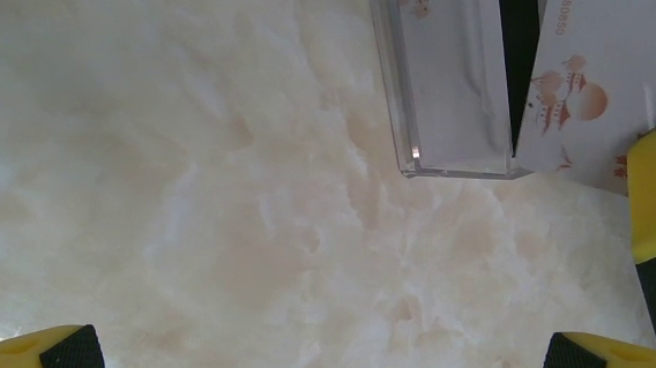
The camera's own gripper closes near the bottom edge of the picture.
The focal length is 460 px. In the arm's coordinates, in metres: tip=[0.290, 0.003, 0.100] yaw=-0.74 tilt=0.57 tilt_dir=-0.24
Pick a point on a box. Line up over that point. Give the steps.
Box: at (441, 55)
Going straight down, the gripper lands at: (206, 237)
Error right in the picture ≈ 0.090 m
Error up in the picture ≈ 0.067 m
Picture right, in the arm's axes = (cos(yaw), sin(yaw)) = (cos(-0.74), sin(-0.74)) = (0.738, -0.674)
Picture up, in the arm's axes = (-sin(yaw), cos(yaw)) = (0.674, 0.738)
Move = error right × picture right + error up × picture up = 0.090 × (0.738, -0.674) + 0.067 × (0.674, 0.738) = (0.112, -0.011) m
New position = tip + move = (0.290, 0.003) + (0.112, -0.011) = (0.402, -0.008) m
Length of the move = √(0.112² + (-0.011)²) = 0.113 m
Lined up already (within 0.02 m)? 0.113 ≥ 0.02, so no
